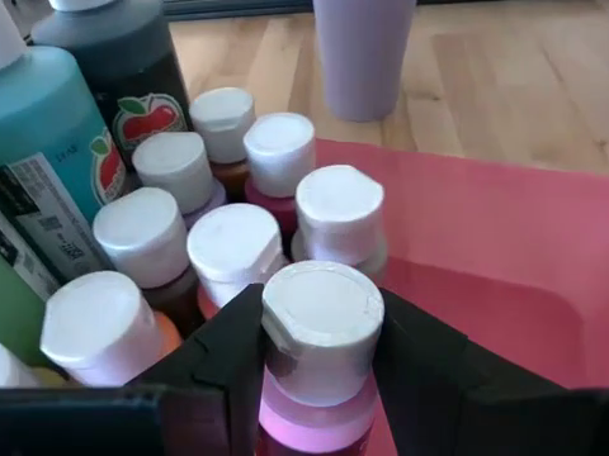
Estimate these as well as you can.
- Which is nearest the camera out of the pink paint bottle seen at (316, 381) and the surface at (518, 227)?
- the pink paint bottle seen at (316, 381)
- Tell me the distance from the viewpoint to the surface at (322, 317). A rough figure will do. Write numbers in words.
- eight centimetres
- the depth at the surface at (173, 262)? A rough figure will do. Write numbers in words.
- thirteen centimetres
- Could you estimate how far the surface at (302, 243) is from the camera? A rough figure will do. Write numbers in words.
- fourteen centimetres
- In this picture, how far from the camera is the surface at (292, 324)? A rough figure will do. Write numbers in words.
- eight centimetres
